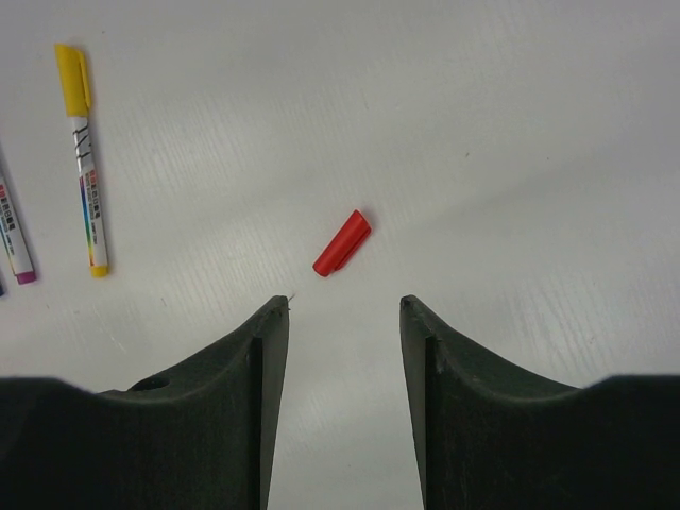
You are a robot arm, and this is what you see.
Along the gripper's pointing direction, how far is the fingertip plane from the red cap?

Approx. 75 mm

What is the fingertip distance to the yellow-capped pen at (71, 63)?

Approx. 232 mm

Tell me the sideways distance I'd have to cover to line up with the red cap.

Right by 6 mm

